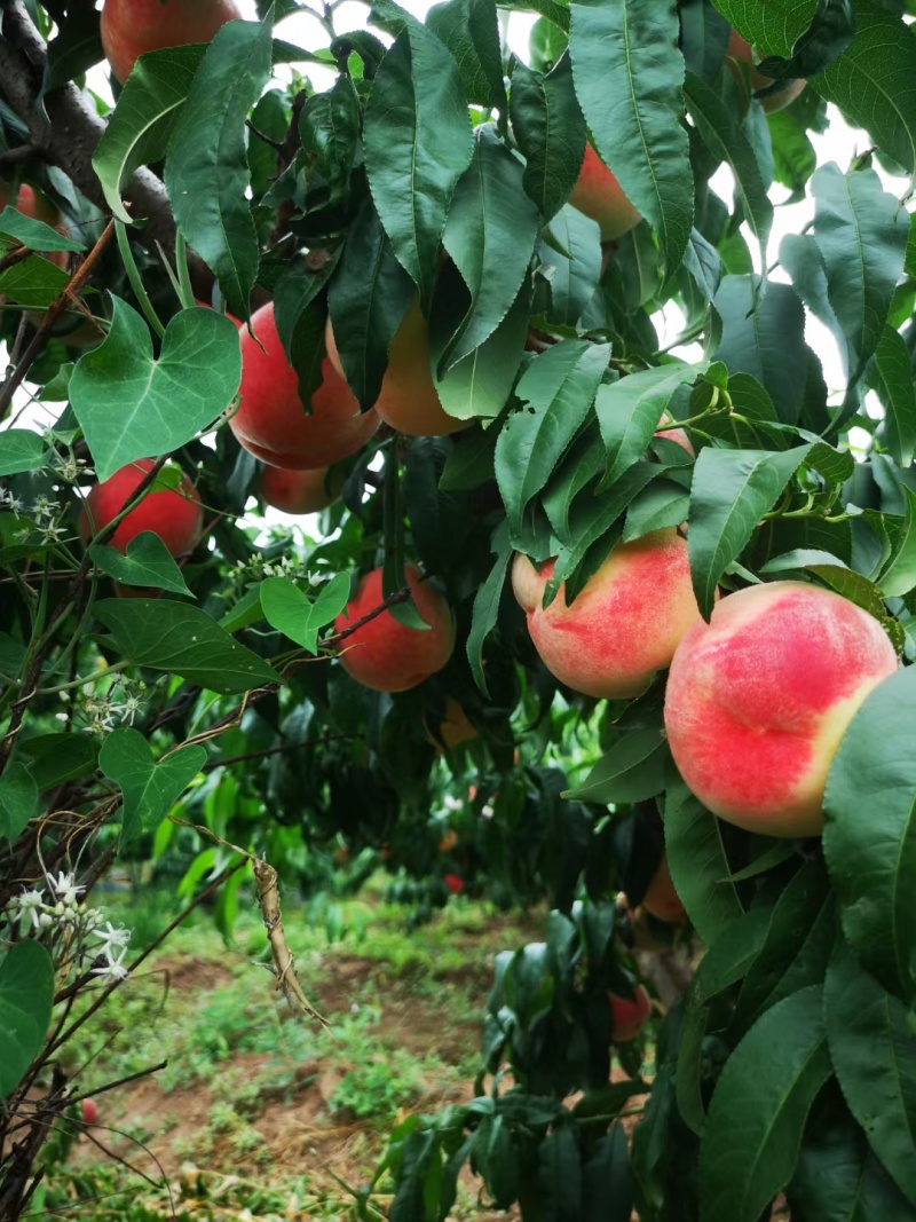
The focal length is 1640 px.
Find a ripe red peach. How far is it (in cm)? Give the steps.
Location: (772, 701)
Opposite edges: (720, 817), (819, 586)
Apparent span = √((819 − 720)² + (817 − 586)²) = 251 px
Physical span ≈ 8.9 cm
Distance from the camera = focal length × physical span ÷ apparent span = 1640 × 8.9 ÷ 251 = 58.2 cm
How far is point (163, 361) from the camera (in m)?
0.61
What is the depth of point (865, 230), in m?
0.64
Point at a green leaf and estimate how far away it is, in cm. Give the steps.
Location: (221, 158)
Opposite edges: (226, 23), (229, 307)
Apparent span = √((229 − 226)² + (307 − 23)²) = 284 px
Physical span ≈ 10.5 cm
Distance from the camera = focal length × physical span ÷ apparent span = 1640 × 10.5 ÷ 284 = 60.6 cm
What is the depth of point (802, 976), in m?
0.60
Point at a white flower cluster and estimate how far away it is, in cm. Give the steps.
Location: (108, 706)
Opposite edges: (57, 719), (142, 696)
Apparent span = √((142 − 57)² + (719 − 696)²) = 88 px
Physical span ≈ 3.7 cm
Distance from the camera = focal length × physical span ÷ apparent span = 1640 × 3.7 ÷ 88 = 69.0 cm
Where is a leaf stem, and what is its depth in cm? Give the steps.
Location: (137, 278)
Opposite edges: (115, 221), (160, 339)
Apparent span = √((160 − 115)² + (339 − 221)²) = 126 px
Physical span ≈ 4.9 cm
Distance from the camera = focal length × physical span ÷ apparent span = 1640 × 4.9 ÷ 126 = 63.8 cm
